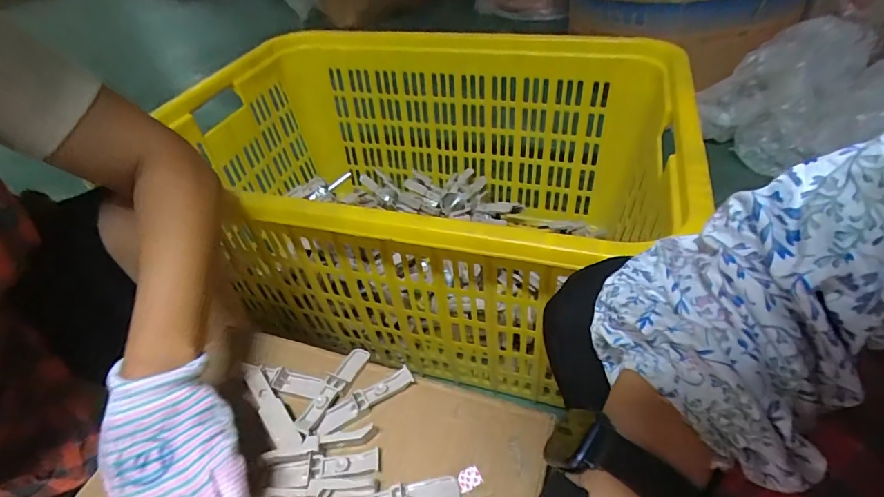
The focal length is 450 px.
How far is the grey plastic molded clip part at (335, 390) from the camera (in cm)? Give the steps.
Opposite edges: (363, 349), (299, 431)
True span ~ 10.0 cm
Span in pixels = sqrt((363 - 299)**2 + (431 - 349)**2) = 104 px
Distance from the camera = focal length * true span / span in pixels = 450 * 10.0 / 104 = 43.3 cm
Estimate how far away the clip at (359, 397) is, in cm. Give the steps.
Opposite edges: (315, 431), (410, 371)
True span ~ 10.4 cm
Span in pixels = sqrt((410 - 315)**2 + (431 - 371)**2) = 112 px
Distance from the camera = focal length * true span / span in pixels = 450 * 10.4 / 112 = 41.8 cm
